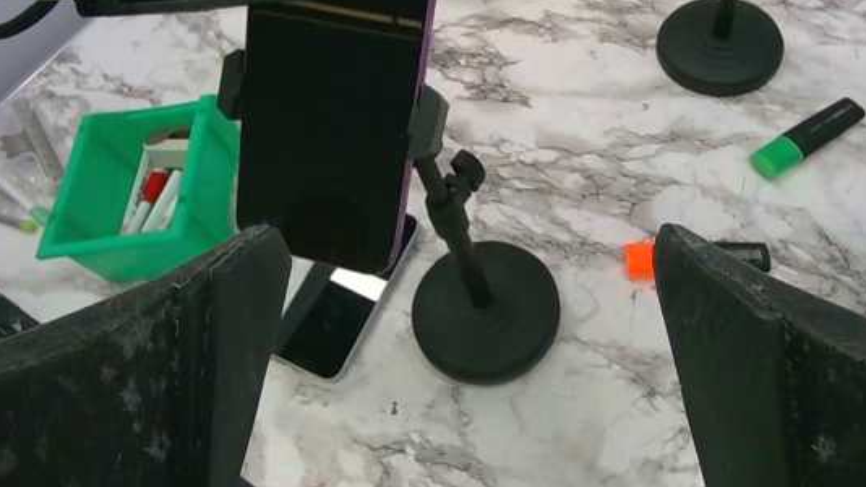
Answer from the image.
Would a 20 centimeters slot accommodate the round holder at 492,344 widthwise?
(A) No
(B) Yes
B
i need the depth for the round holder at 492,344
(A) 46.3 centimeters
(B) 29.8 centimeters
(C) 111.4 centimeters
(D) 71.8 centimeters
A
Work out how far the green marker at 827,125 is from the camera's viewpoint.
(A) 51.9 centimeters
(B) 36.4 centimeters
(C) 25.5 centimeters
A
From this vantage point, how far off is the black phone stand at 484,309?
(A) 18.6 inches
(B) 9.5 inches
A
